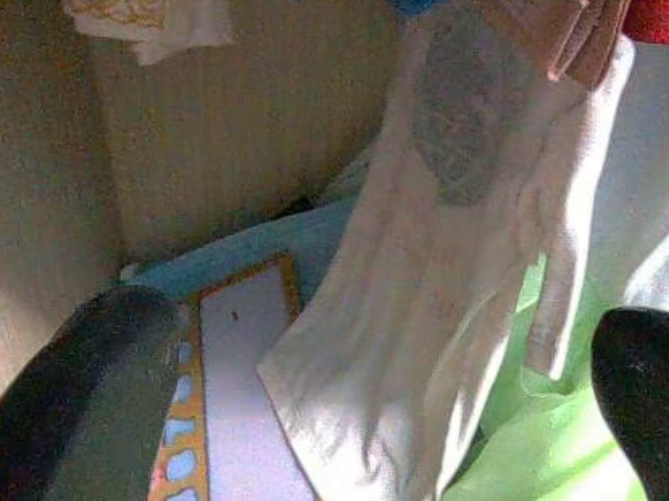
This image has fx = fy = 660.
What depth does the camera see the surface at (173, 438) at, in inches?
22.0 in.
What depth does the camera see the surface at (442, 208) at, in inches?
15.6 in.
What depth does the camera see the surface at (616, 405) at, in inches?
3.8 in.
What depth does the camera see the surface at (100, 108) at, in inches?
22.5 in.
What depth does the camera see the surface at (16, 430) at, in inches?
2.5 in.
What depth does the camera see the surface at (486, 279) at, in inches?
14.0 in.
